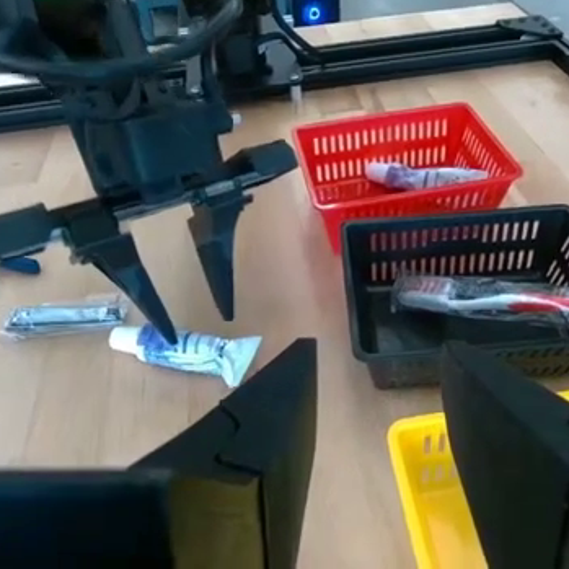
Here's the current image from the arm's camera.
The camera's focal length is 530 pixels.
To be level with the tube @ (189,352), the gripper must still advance 18.5cm.
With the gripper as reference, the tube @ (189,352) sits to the left.
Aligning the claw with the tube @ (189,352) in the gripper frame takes 9.8cm to the left and 10.1cm down.
